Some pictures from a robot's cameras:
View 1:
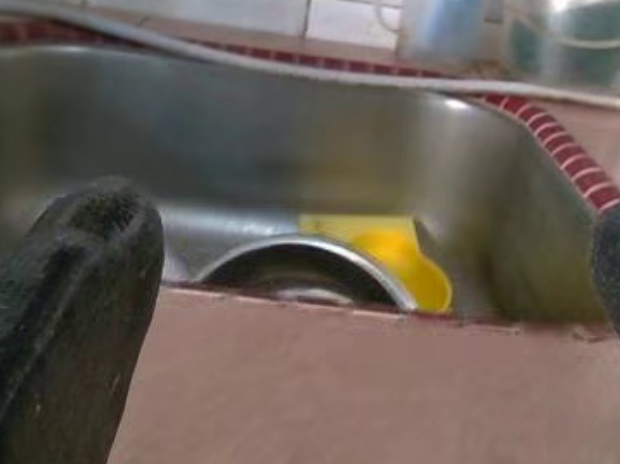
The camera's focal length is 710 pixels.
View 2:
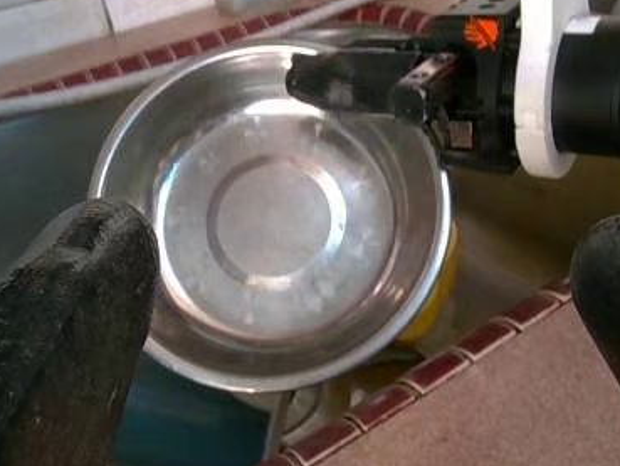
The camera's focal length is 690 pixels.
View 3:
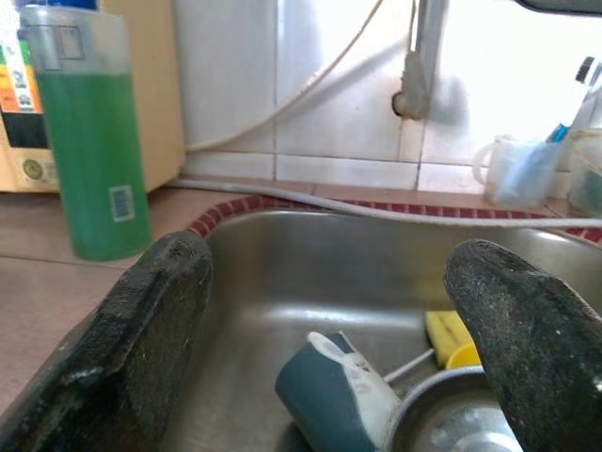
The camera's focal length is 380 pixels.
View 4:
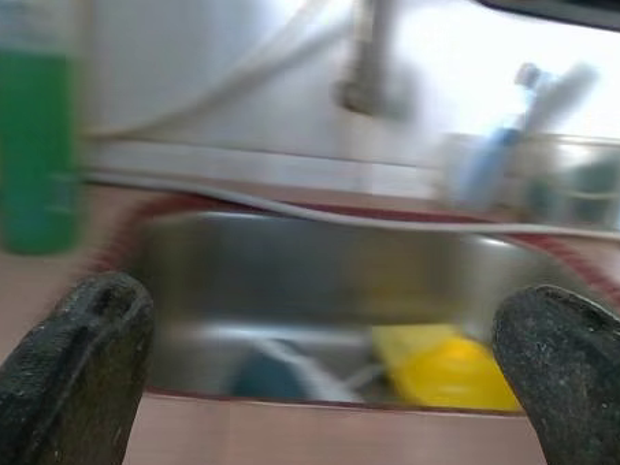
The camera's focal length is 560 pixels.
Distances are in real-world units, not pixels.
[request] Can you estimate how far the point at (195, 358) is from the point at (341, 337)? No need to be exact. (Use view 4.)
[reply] about 157 mm
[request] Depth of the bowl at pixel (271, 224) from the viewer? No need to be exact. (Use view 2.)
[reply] about 292 mm
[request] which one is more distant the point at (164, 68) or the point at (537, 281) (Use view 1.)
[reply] the point at (164, 68)
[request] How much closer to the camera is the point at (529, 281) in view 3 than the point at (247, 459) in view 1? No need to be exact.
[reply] 96 mm
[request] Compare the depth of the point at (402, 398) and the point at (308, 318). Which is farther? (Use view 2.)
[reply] the point at (308, 318)
